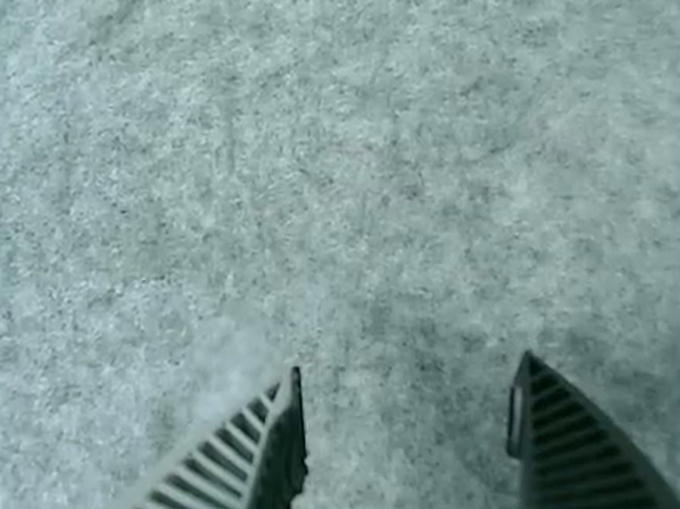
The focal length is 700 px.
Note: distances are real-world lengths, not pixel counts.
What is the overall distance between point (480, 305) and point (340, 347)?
29mm

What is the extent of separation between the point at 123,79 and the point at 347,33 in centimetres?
6.7

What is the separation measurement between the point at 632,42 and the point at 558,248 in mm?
48

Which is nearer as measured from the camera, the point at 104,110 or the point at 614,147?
the point at 614,147

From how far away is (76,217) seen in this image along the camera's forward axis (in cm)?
18.9

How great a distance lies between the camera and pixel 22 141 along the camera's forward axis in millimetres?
203

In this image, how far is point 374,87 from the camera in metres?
0.15

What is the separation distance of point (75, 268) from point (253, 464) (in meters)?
0.11

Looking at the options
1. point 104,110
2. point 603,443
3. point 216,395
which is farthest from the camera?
point 104,110

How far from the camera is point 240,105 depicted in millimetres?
168

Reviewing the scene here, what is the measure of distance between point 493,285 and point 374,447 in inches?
1.54

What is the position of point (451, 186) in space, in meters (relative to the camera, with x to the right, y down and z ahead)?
(0.023, -0.014, 0.145)

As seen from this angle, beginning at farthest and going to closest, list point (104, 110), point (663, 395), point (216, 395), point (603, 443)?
point (104, 110)
point (216, 395)
point (663, 395)
point (603, 443)

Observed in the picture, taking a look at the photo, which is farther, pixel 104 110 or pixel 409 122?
pixel 104 110

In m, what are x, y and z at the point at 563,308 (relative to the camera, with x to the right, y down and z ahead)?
(0.043, 0.010, 0.135)

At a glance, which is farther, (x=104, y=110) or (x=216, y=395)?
(x=104, y=110)

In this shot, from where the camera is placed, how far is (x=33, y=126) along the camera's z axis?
20.3 cm

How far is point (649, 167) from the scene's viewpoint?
139 millimetres

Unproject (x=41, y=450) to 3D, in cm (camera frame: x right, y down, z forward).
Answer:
(-7.2, 4.7, 17.2)

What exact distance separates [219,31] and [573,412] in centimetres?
12.5

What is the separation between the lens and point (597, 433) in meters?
0.10

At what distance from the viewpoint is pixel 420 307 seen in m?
0.14

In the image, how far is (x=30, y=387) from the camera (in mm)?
179
